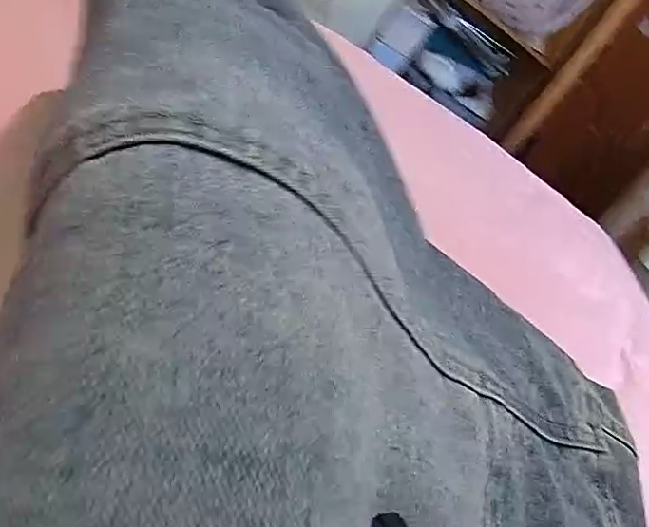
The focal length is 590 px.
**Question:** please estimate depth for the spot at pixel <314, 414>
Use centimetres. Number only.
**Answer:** 9.2

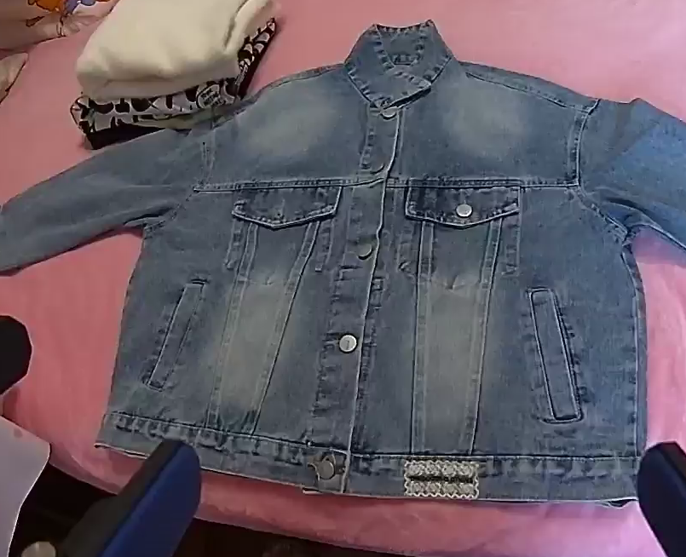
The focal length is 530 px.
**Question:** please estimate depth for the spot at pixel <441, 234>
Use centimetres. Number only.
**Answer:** 53.8

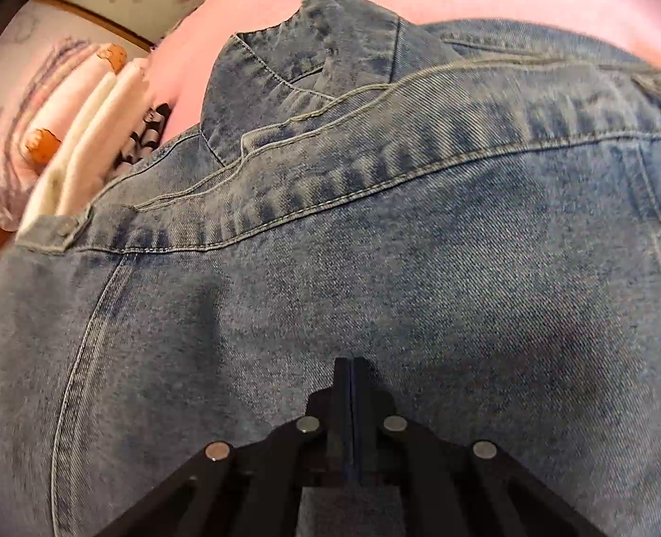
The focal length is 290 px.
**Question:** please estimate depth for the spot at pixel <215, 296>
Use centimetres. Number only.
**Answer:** 14.0

